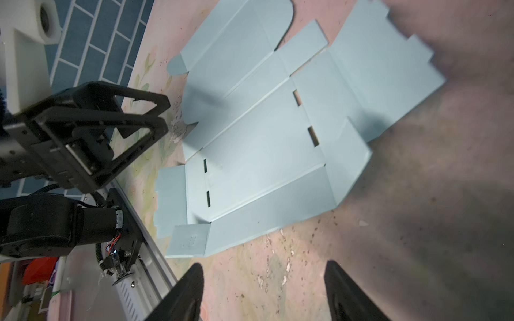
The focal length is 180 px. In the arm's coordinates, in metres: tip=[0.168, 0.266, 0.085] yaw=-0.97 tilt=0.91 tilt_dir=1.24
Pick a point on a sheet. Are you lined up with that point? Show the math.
Sheet: at (264, 144)
Spot straight below the gripper: (314, 247)
Gap right in the picture ~ -0.046 m
Gap up in the picture ~ 0.095 m
Picture right, in the arm's axes = (cos(yaw), sin(yaw)) = (cos(-0.97), sin(-0.97)) = (0.565, -0.825)
Picture up, in the arm's axes = (-sin(yaw), cos(yaw)) = (0.825, 0.565)
Move = gap right * picture right + gap up * picture up = -0.046 * (0.565, -0.825) + 0.095 * (0.825, 0.565) = (0.052, 0.092) m
Target = tip + move = (0.168, 0.266) + (0.052, 0.092) = (0.220, 0.358) m
Distance to move = sqrt(0.052**2 + 0.092**2) = 0.106 m
Lined up (within 0.02 m)? 0.106 >= 0.02, so no
